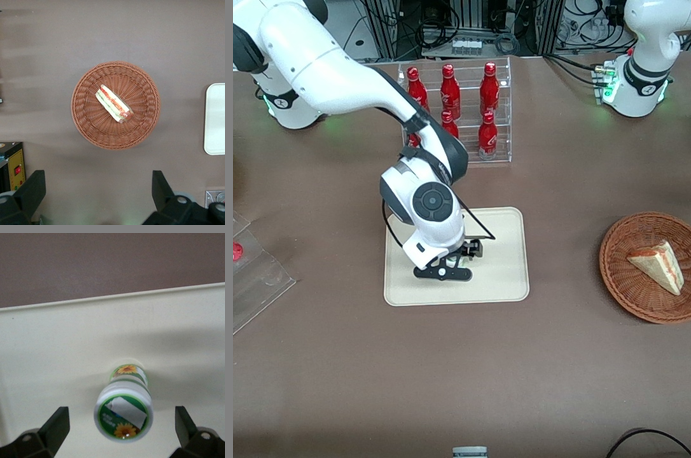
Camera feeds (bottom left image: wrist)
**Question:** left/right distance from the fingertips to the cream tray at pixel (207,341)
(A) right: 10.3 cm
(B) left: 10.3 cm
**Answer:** A

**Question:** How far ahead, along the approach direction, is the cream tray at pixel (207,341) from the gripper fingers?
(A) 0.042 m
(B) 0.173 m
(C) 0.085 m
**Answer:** C

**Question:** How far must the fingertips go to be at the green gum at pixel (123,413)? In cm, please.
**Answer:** 0.5 cm.

